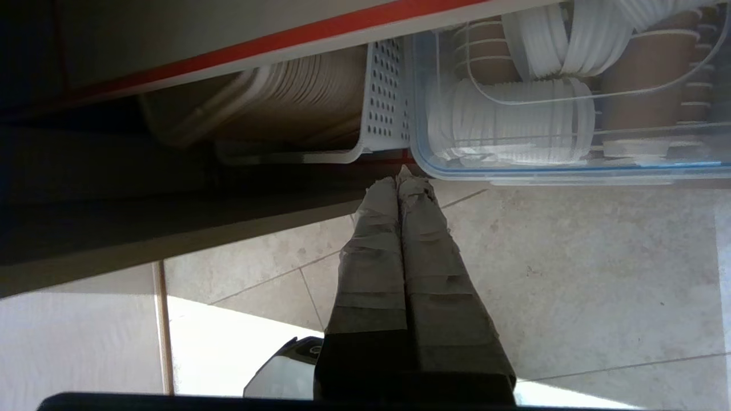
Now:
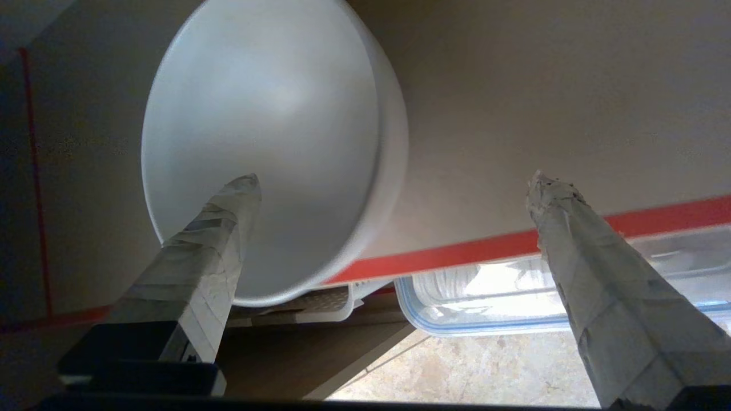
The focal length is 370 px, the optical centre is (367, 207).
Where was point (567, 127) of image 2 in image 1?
out of view
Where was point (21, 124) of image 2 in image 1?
out of view
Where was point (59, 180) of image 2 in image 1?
out of view
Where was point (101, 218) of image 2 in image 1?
out of view
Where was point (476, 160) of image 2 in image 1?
out of view
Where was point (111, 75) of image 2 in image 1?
out of view
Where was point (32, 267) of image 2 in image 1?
[43, 40]
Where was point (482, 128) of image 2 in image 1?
out of view
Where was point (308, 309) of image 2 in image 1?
[316, 153]
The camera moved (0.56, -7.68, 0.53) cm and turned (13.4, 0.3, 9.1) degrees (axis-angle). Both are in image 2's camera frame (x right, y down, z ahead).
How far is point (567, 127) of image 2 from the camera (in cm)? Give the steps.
Same point in image 1: out of view, so can't triangulate
Estimated depth ≈ 13.4 cm
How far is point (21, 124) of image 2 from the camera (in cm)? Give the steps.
Same point in image 1: out of view, so can't triangulate
Estimated depth ≈ 35.6 cm
